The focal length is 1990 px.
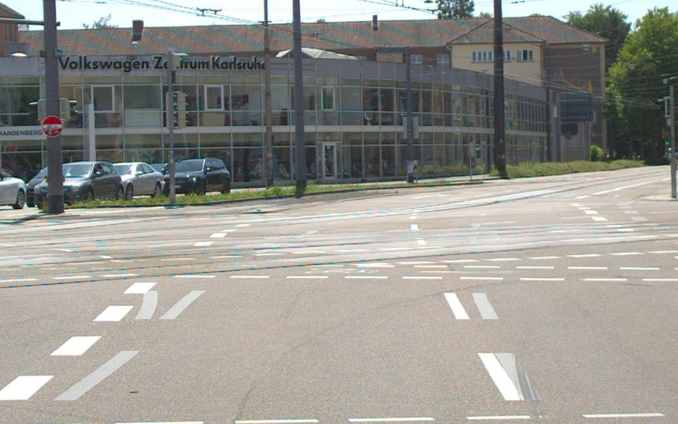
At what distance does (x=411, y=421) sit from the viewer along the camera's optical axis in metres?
11.9

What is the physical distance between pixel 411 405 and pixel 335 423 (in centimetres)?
105

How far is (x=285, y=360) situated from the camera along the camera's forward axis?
15418 mm

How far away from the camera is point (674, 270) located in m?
25.2

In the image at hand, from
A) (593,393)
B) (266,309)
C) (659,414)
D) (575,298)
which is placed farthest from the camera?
(575,298)

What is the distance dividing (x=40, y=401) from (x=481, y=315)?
7.08m

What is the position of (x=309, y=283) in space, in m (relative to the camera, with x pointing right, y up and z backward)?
(-0.34, -0.82, -22.94)

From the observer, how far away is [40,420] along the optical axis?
472 inches

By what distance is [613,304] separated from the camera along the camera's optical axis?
20237mm

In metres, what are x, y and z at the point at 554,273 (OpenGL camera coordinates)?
(2.64, -0.76, -24.46)

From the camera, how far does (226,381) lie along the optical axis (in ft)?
45.9

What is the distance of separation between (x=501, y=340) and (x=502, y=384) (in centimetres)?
318

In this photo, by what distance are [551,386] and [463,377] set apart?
0.76m

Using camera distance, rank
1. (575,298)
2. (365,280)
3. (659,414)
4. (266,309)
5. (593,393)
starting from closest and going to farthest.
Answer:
(659,414) → (593,393) → (266,309) → (575,298) → (365,280)

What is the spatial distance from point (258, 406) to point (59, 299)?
8.61 meters

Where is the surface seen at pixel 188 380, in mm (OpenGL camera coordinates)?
(-1067, -1186, -14021)

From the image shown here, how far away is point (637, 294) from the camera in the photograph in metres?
21.7

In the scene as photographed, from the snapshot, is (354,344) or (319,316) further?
(319,316)

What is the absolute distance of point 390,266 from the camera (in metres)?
25.7

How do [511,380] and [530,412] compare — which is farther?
[511,380]

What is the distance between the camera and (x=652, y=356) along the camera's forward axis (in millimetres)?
15730

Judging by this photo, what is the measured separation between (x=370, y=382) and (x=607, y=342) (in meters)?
3.57

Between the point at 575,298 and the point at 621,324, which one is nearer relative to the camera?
the point at 621,324
